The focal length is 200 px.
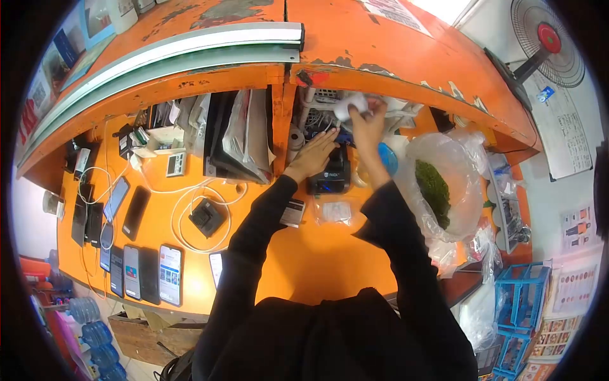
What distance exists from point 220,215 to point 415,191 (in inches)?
17.74

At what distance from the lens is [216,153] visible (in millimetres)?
324

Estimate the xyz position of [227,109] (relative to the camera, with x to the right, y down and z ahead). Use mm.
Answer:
(-158, -154, 319)

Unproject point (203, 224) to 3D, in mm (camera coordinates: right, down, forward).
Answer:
(-263, 80, 421)

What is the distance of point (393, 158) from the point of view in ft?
1.47

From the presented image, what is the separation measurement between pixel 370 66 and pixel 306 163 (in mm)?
283

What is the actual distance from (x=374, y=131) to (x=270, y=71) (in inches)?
8.69

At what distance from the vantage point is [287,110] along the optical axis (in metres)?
0.26

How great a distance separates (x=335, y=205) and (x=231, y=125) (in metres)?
0.35

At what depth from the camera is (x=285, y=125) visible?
297 mm

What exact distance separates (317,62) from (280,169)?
345 mm

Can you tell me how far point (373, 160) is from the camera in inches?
12.72

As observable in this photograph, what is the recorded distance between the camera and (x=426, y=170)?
1.677ft

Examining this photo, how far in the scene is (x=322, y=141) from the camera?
0.45 meters

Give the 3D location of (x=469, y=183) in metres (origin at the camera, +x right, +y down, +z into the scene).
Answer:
(0.429, -0.021, 0.402)

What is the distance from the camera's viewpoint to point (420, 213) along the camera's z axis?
0.33 metres

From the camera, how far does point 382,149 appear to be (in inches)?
17.52

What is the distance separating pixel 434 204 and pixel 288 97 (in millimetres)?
479
